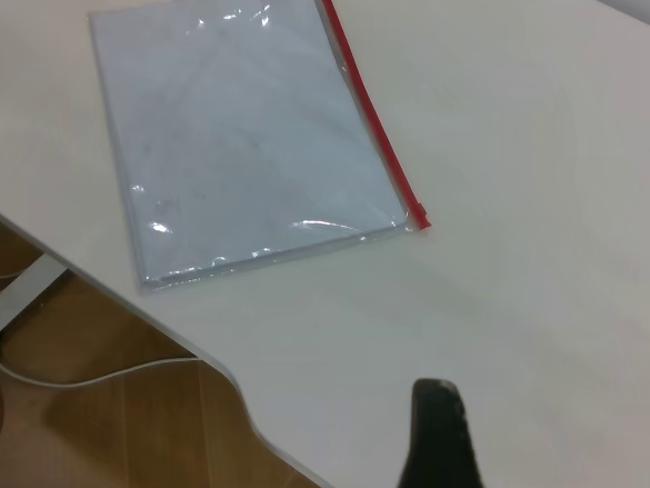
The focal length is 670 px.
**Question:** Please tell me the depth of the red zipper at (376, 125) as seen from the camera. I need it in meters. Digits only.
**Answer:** 0.619

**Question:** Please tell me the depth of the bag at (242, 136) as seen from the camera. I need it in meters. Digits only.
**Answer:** 0.602

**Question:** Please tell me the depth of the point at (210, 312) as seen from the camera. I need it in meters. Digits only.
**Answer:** 0.511

